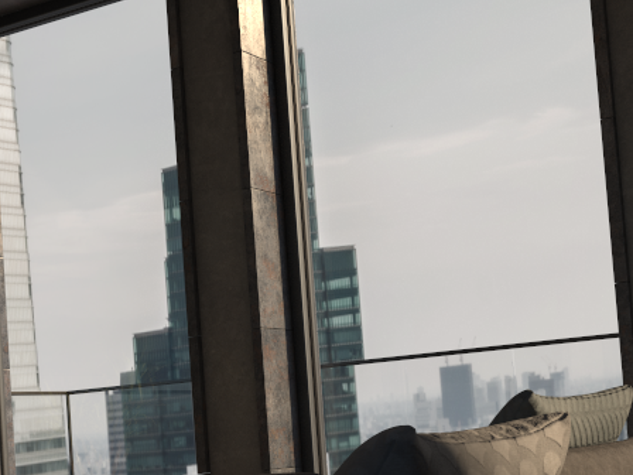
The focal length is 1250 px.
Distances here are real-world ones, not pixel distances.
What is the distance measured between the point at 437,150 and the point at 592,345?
1.06m

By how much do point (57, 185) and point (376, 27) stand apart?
1891 mm

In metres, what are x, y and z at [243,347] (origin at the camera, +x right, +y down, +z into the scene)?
(-0.31, 0.47, 5.35)

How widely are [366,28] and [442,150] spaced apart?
67 cm

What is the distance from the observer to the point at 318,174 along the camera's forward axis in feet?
18.2

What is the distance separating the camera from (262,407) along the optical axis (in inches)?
206

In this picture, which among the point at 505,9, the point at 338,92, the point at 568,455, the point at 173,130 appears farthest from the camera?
the point at 173,130

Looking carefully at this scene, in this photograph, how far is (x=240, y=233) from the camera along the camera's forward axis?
17.8 feet

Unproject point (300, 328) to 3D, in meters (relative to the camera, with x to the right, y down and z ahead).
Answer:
(-0.07, 0.40, 5.48)

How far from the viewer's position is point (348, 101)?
18.1 feet

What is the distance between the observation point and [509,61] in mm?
5155

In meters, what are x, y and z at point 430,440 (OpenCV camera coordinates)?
(0.12, 0.22, 1.31)

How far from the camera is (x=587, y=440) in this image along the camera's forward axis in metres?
2.17

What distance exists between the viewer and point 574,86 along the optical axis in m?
5.00

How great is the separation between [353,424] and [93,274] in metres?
1.62

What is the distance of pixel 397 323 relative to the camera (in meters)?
5.29

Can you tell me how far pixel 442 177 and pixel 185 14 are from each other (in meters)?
1.40

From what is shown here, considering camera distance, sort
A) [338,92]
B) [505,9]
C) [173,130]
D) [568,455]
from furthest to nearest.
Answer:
1. [173,130]
2. [338,92]
3. [505,9]
4. [568,455]

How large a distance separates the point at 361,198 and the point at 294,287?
49 centimetres

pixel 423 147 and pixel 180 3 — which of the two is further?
pixel 180 3

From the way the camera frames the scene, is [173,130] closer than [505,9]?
No

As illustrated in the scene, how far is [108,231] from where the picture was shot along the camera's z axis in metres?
6.14
